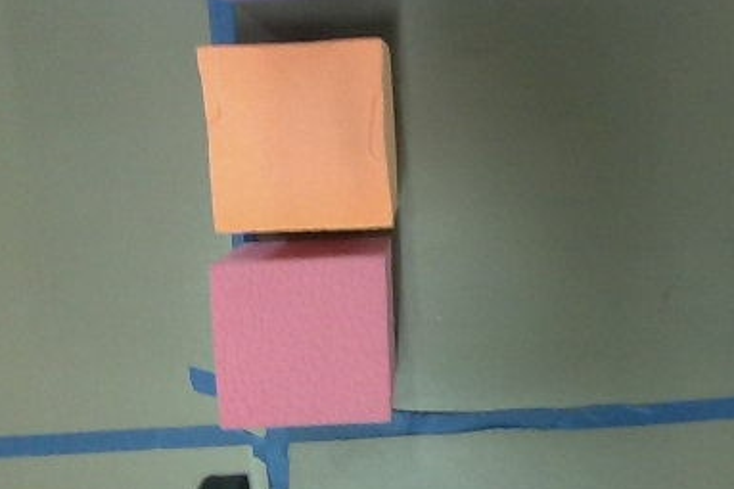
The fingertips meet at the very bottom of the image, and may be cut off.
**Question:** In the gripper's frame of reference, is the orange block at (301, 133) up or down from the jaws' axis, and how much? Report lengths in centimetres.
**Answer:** up: 5.3 centimetres

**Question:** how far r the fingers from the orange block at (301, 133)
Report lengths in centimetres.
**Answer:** 17.4 centimetres

